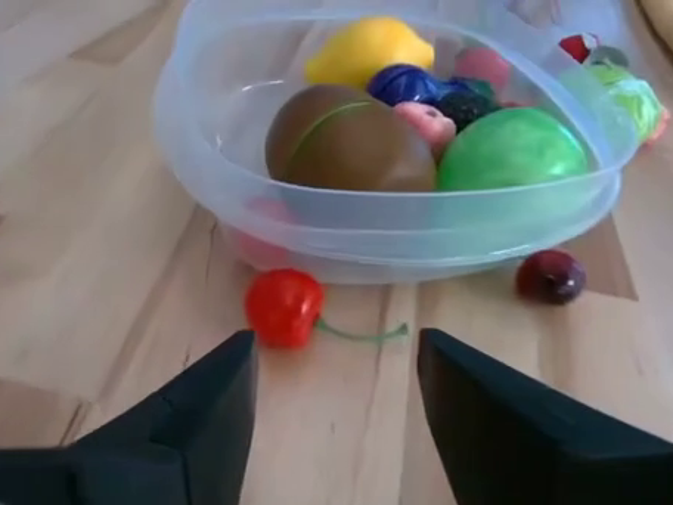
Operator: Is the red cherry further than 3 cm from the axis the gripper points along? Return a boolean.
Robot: False
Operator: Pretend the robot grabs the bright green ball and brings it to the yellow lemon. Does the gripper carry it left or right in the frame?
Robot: Left.
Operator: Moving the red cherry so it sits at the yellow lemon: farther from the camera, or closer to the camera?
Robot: Farther.
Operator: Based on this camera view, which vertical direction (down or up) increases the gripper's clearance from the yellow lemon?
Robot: Down.
